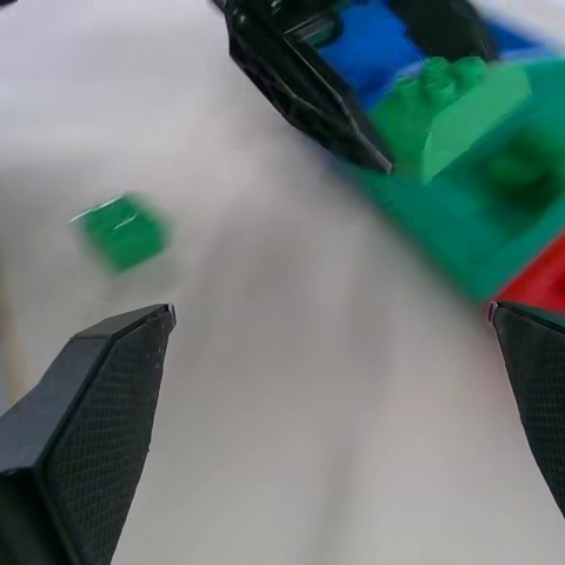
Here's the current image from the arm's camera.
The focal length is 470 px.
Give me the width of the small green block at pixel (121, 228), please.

3.2 cm.

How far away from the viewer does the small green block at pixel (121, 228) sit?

22.2 cm.

